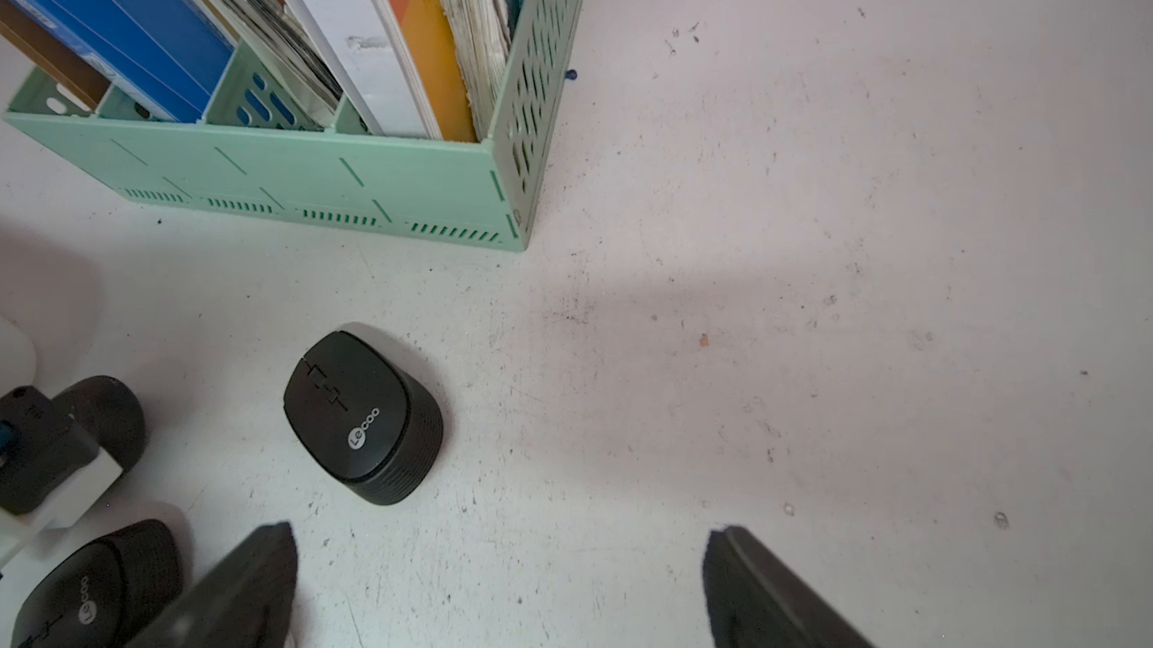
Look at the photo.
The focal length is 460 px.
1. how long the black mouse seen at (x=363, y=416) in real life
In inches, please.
3.6 inches.
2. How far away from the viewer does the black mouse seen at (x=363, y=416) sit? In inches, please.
9.0 inches.
